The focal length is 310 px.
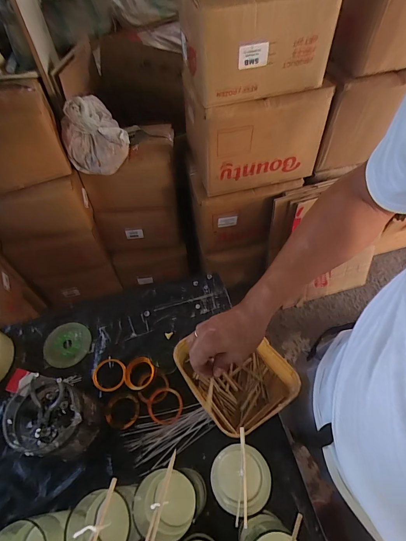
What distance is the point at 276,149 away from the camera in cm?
100.0

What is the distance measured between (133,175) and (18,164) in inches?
15.65

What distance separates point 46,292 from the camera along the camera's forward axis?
154.7 centimetres

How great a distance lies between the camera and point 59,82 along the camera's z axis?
1.20 metres

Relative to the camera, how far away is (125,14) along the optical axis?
1.64 metres

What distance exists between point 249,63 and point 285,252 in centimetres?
58.0

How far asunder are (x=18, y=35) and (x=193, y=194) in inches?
34.59

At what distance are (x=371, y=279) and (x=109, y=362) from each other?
1484mm

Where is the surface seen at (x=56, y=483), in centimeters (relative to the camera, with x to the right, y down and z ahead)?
(-25.1, 36.5, 52.3)

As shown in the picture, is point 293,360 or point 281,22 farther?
point 293,360

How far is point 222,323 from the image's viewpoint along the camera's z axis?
458mm

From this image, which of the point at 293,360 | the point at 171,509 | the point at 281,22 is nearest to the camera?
the point at 171,509

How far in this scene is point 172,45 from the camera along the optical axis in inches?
64.19

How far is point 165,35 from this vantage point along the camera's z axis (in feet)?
5.13

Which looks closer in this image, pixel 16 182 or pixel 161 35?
pixel 16 182

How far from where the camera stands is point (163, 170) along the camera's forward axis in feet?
4.01

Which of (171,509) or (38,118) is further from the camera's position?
(38,118)

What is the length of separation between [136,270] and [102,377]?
3.025 feet

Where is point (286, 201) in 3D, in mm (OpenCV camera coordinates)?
(303, -252, 1110)

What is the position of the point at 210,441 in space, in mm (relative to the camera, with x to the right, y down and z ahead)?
(14, 300, 538)

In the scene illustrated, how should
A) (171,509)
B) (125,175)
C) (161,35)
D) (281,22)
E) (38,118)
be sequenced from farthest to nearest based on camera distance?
(161,35), (125,175), (38,118), (281,22), (171,509)

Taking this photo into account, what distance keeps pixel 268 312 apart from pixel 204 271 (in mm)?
1165

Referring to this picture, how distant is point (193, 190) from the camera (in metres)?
1.25
